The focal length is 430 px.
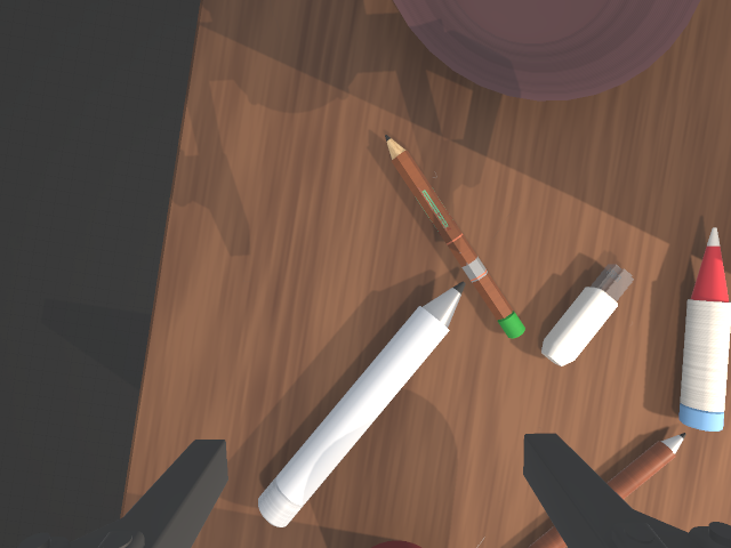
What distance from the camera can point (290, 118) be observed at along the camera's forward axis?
207mm

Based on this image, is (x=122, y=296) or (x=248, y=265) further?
(x=122, y=296)

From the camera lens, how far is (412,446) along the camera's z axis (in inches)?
8.45

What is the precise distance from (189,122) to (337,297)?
0.358 feet

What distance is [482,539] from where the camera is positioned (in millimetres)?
218

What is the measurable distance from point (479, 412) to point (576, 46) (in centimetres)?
18.4

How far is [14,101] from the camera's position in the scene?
0.971m

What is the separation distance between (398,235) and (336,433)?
9.7 cm

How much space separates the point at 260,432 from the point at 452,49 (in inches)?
7.89

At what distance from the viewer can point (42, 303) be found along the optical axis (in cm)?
98.6

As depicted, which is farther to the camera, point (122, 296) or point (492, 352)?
point (122, 296)

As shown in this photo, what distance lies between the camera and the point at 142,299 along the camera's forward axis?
998 mm

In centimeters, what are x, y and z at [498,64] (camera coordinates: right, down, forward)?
(6.1, -9.7, 19.8)

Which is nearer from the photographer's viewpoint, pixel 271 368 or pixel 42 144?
pixel 271 368

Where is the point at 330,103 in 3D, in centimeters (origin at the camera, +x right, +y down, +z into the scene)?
(-1.7, -8.3, 20.8)

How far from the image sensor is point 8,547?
0.995 m

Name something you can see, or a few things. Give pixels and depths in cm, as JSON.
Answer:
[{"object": "plug", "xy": [586, 315], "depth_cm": 20.4}, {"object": "pencil", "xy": [455, 240], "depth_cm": 20.4}, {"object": "marker", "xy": [358, 409], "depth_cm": 19.4}, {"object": "pen", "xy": [626, 481], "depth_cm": 21.3}]

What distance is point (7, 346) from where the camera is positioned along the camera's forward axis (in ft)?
3.227
